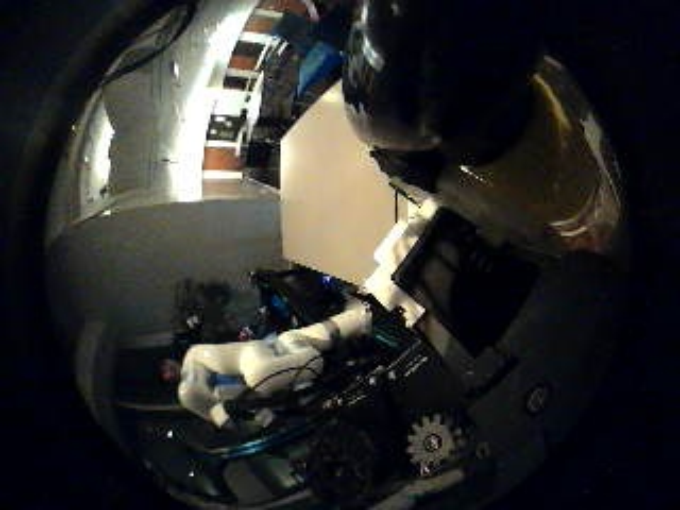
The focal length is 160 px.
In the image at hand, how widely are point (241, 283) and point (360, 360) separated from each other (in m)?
2.072

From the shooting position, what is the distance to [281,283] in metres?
1.051

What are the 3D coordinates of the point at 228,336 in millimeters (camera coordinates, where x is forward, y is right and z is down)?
(2121, -1772, 1390)

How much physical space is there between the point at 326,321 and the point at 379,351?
0.243m

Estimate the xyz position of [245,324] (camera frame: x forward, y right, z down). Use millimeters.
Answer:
(2255, -1480, 1170)

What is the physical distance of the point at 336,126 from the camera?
0.525 meters

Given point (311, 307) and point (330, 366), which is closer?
point (330, 366)

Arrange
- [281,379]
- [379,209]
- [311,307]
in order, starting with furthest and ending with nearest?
[311,307] > [379,209] > [281,379]

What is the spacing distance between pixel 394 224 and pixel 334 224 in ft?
0.828

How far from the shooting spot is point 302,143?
0.745 metres

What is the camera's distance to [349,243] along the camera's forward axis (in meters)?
0.542

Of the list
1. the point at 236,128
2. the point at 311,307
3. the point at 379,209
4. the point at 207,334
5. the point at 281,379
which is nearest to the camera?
the point at 281,379

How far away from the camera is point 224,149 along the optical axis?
3.754m

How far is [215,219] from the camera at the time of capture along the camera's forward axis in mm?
1625

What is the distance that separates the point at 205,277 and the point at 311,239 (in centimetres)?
189.3

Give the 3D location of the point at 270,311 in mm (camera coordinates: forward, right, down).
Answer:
(1280, -568, 513)

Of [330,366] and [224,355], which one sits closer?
[224,355]

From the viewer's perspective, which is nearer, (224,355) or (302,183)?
(224,355)

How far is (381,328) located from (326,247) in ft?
1.224

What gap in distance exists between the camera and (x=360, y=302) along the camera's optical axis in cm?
58.8

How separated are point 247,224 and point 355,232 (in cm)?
185.3

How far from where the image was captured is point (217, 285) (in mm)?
1842

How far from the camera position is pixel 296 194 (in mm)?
839
